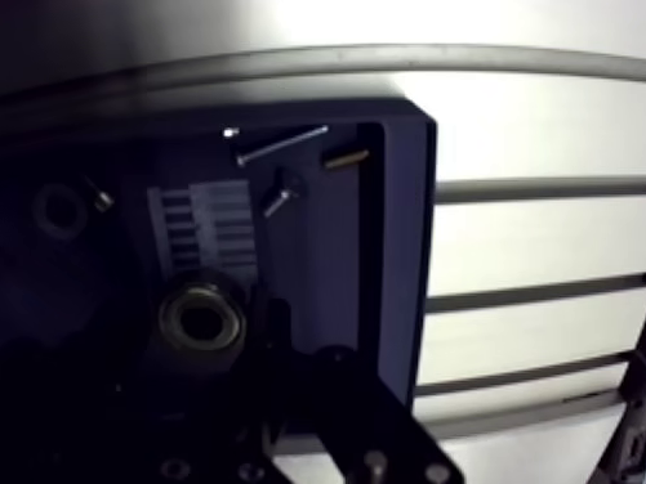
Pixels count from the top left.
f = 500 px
From the viewpoint of this photo, the surface at x=311, y=45 is fifteen centimetres away.
The estimated depth of the surface at x=444, y=430 from the camera is twenty-three centimetres.
The depth of the surface at x=52, y=61 is fourteen centimetres.
